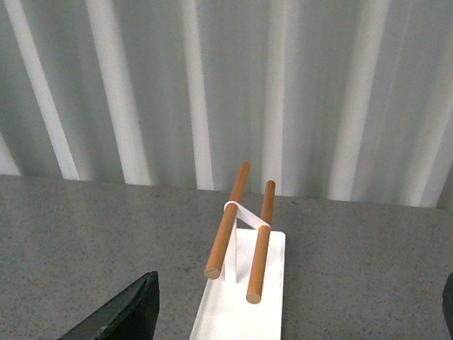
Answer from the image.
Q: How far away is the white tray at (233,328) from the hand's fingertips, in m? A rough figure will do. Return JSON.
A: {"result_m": 0.35}
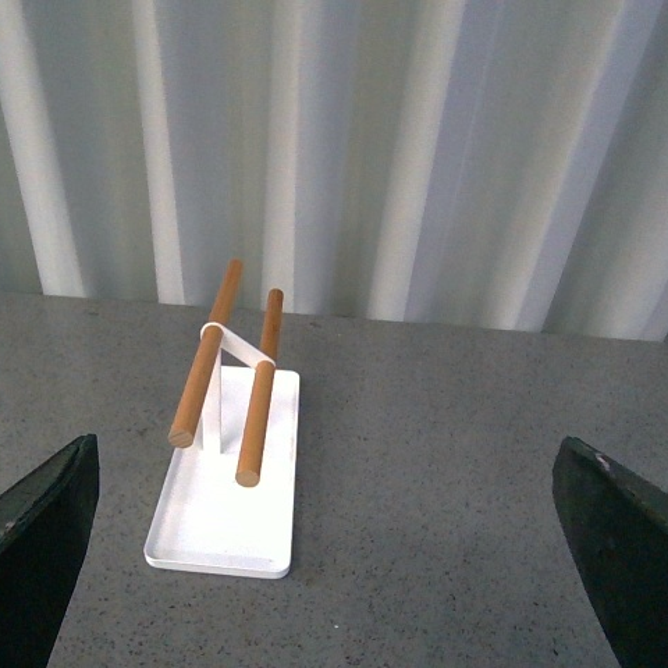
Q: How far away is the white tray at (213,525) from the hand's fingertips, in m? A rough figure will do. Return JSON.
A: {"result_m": 0.35}
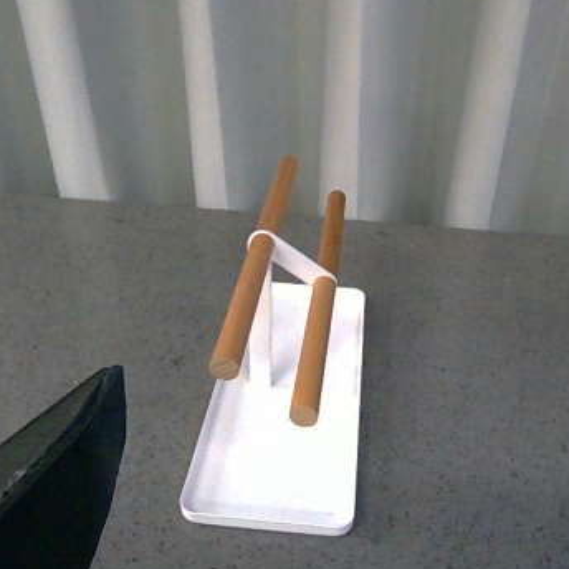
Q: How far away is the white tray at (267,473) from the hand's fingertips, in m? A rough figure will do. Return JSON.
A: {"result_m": 0.35}
